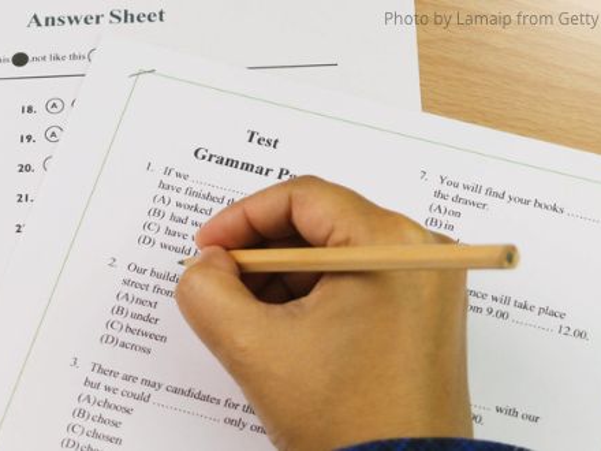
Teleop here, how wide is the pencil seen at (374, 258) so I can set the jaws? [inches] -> Approximately 0.3 in.
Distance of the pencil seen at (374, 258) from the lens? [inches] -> Approximately 15.9 in.
